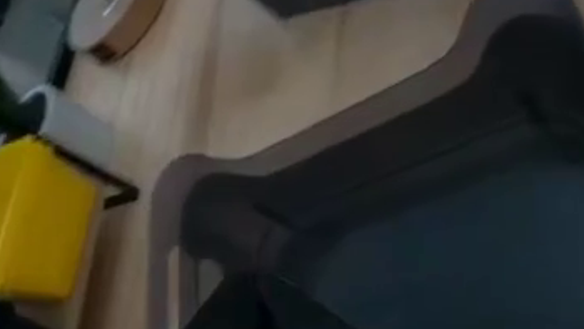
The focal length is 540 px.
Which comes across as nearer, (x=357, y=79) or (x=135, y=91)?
(x=357, y=79)

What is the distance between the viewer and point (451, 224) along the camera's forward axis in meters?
0.310

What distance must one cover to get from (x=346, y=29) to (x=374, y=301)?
0.710 ft

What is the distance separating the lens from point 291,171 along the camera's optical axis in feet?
1.286

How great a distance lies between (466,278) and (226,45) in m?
0.322

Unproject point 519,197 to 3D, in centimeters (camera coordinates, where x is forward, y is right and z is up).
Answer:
(29.8, 11.5, -1.8)

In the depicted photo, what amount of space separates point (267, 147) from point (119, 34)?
0.301 m

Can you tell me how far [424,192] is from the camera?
0.329 meters

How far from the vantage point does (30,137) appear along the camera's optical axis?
397 millimetres

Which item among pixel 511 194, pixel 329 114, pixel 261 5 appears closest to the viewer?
pixel 511 194

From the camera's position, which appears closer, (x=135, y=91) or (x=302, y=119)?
(x=302, y=119)

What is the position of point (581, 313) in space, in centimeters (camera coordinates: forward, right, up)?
(25.8, 12.8, -6.7)

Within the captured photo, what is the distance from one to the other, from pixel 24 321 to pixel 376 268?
9.03 inches

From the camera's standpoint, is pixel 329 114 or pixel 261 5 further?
pixel 261 5

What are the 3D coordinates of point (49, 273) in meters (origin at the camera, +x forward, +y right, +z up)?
(0.357, -0.171, -0.076)

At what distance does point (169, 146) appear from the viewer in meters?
0.494

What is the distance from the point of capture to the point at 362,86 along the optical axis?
1.292 feet

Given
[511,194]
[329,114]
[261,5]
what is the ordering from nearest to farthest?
[511,194], [329,114], [261,5]

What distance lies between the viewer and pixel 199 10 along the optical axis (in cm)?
57.6

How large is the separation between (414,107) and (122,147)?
0.307 meters

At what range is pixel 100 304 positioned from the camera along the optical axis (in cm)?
44.1

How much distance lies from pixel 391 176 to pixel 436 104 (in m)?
0.051

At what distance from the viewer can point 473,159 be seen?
12.70 inches
